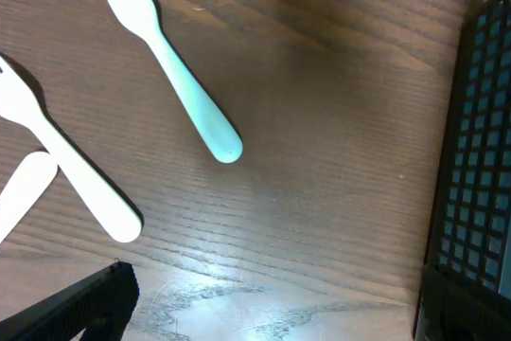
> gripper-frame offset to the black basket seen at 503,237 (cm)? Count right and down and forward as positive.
[+12.1, +3.0, +5.8]
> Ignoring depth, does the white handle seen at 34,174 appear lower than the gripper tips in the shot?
no
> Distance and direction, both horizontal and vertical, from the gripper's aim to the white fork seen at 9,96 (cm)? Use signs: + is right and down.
[-17.7, -2.8]
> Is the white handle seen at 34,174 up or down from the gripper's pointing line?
down
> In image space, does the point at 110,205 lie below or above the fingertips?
above
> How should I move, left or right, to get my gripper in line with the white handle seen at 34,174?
left
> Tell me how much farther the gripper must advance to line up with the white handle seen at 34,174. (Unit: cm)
11.6
